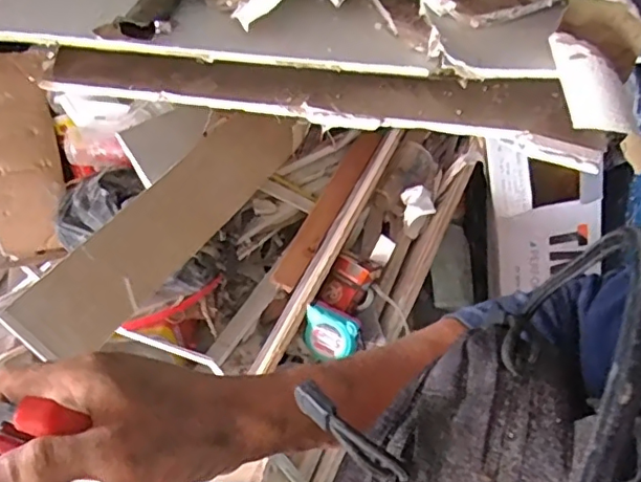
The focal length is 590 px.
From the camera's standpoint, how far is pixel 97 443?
0.254 meters

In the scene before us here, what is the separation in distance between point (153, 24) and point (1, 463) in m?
0.549

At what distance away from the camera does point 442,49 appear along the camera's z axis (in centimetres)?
70.3

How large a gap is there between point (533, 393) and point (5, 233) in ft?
2.781

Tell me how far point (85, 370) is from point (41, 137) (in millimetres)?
698

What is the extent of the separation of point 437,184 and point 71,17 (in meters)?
0.563

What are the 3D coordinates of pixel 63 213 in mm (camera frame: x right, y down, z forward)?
(-352, -38, 809)

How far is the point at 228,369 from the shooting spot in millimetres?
939

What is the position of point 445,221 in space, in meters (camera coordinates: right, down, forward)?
(0.181, -0.028, 0.852)

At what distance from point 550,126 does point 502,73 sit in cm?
8.8

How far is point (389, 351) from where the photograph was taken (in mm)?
333

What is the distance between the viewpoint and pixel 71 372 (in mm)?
281

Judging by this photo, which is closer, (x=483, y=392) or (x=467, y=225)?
(x=483, y=392)

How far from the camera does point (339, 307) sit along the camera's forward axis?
0.762m

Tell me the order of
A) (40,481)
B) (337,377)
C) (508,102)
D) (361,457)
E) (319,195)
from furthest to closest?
(319,195) > (508,102) > (337,377) > (40,481) > (361,457)

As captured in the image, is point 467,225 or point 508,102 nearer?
point 508,102

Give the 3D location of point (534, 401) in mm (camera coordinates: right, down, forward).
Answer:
(79, 59, 216)

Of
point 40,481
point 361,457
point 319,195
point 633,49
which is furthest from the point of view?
point 319,195

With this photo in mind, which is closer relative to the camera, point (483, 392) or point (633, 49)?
point (483, 392)

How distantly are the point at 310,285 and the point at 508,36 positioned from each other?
1.311 feet

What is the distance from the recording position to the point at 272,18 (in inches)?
28.70

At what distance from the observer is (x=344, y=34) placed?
779 millimetres

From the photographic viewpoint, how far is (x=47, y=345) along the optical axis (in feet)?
2.099
